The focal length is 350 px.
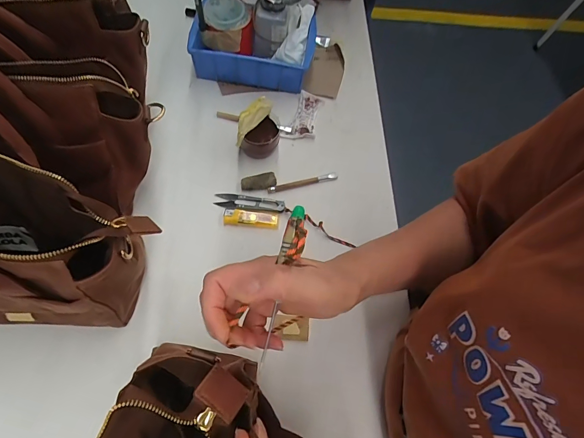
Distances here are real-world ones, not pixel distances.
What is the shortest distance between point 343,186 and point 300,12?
0.309 metres

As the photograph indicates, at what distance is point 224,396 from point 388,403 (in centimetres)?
23.7

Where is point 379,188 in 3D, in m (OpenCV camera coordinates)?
(0.136, -0.047, 0.545)

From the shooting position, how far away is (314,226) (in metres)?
0.504

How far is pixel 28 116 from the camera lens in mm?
333

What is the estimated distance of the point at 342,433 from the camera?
40.2cm

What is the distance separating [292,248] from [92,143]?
0.294m

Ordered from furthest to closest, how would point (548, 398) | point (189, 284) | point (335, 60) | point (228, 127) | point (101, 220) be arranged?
point (335, 60) → point (228, 127) → point (189, 284) → point (101, 220) → point (548, 398)

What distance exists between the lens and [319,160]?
1.869ft

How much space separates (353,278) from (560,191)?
0.147 meters

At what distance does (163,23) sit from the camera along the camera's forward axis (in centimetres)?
92.9

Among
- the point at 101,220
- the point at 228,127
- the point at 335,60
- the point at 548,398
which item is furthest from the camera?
the point at 335,60

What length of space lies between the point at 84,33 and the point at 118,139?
128 mm

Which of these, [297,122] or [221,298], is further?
[297,122]

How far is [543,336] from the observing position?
0.197 meters

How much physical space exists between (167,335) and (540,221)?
0.438 metres

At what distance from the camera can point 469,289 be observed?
0.250m

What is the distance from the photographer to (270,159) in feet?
1.774

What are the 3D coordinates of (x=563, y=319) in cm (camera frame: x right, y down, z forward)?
(14.6, 5.4, 19.2)

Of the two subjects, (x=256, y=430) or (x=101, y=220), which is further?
(x=101, y=220)

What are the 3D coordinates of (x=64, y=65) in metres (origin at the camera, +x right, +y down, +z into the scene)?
(-0.232, -0.157, 0.342)

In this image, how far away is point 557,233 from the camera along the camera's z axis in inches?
8.60

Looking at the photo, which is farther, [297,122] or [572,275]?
[297,122]
